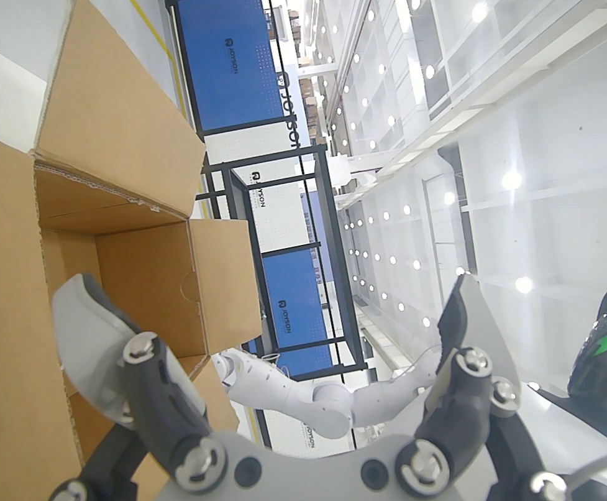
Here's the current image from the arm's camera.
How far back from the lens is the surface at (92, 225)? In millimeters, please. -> 424
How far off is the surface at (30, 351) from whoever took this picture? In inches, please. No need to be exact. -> 6
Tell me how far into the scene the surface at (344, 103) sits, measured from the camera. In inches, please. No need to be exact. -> 254
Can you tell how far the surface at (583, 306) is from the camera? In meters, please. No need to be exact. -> 3.54
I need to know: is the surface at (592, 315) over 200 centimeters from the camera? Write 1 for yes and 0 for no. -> 1
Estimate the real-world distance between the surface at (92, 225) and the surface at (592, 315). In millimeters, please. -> 5088
